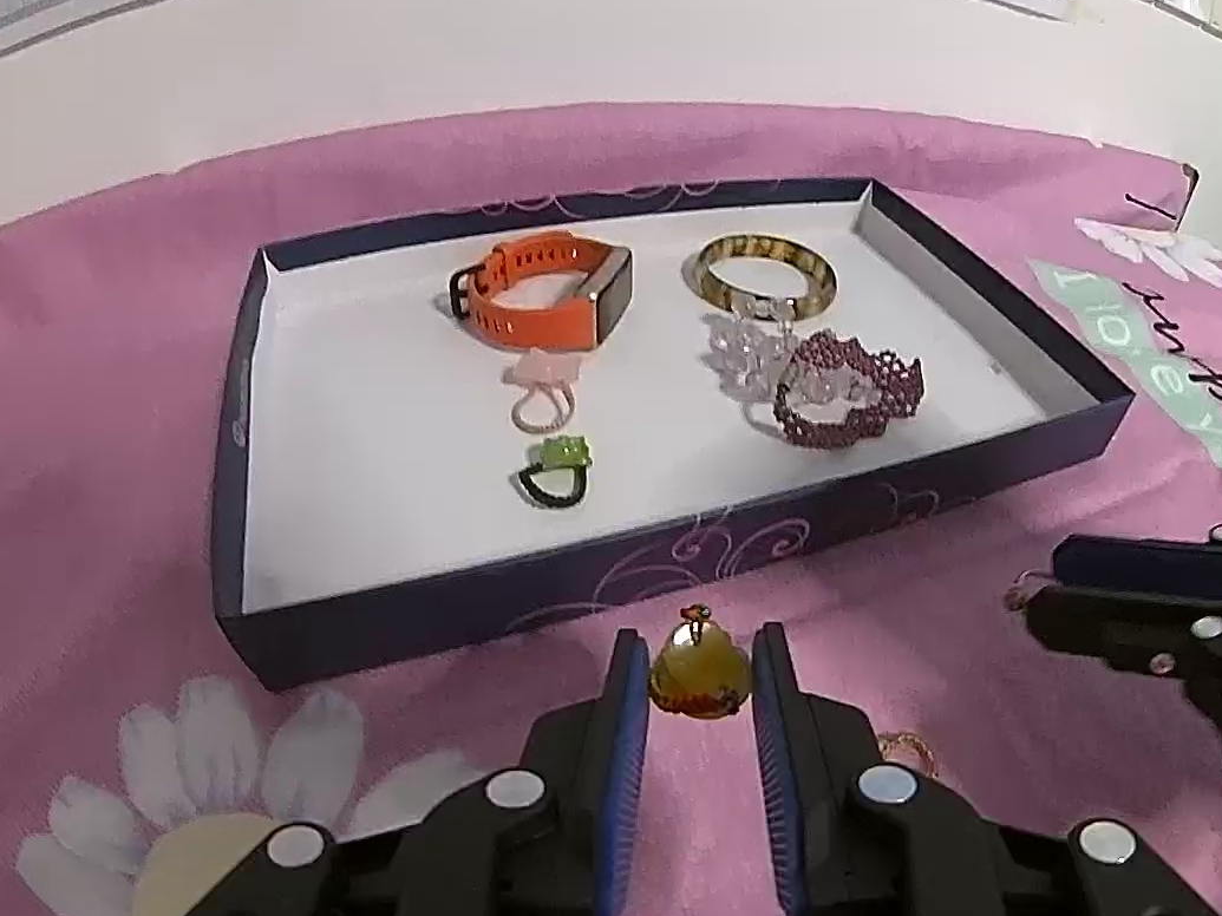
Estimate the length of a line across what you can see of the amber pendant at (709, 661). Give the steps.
True size ≈ 1.7 cm
Edge pixels: (683, 714), (724, 632)
Apparent size = √((724 - 683)² + (714 - 632)²) = 92 px
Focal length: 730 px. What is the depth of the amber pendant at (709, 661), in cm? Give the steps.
Distance = focal length · true size / apparent size = 730 · 1.7 / 92 = 13.5 cm
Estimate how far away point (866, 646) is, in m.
0.186
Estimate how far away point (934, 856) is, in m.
0.066
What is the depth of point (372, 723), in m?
0.154
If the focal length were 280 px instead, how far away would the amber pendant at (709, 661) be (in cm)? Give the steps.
Distance = focal length · true size / apparent size = 280 · 1.7 / 92 = 5.2 cm
